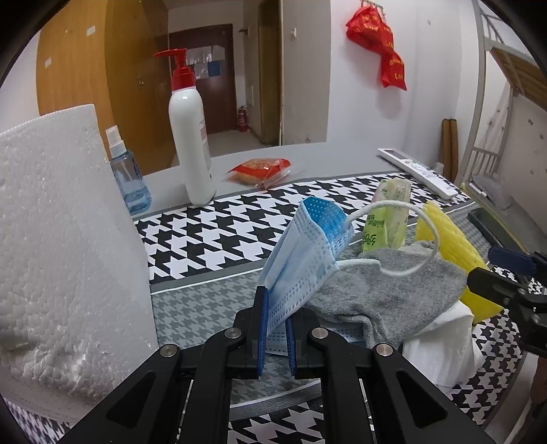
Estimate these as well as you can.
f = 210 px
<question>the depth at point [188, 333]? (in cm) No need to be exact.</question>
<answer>14 cm</answer>
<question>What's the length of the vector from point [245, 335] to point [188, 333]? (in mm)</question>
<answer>86 mm</answer>
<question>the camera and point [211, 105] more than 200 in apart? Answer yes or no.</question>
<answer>no</answer>
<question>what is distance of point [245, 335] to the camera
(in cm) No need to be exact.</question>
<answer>8 cm</answer>
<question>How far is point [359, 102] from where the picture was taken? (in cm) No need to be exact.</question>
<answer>107 cm</answer>
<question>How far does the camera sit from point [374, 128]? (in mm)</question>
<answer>1219 mm</answer>
